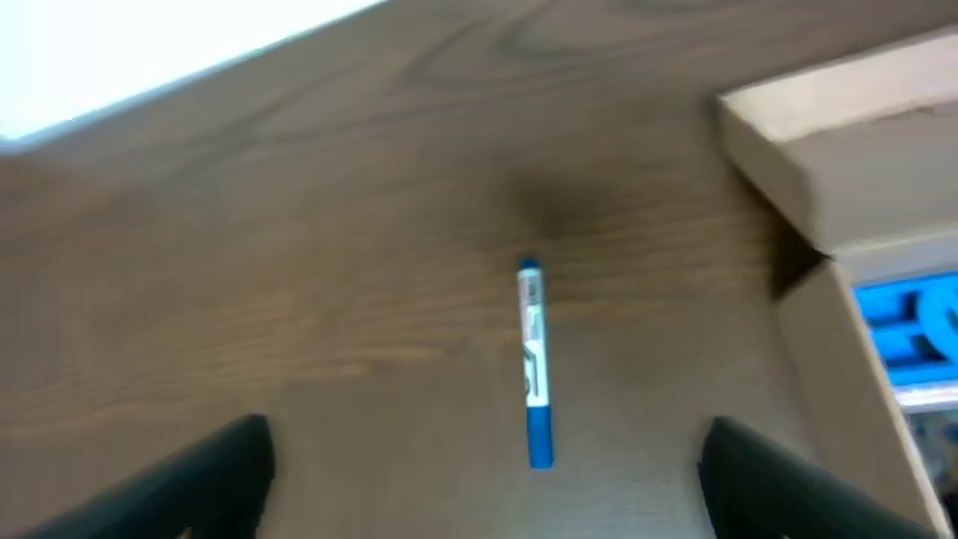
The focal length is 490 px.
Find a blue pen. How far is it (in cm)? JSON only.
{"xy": [533, 367], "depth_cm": 32.1}
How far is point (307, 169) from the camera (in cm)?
44.2
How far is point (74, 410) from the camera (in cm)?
44.3
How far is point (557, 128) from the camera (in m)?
0.38
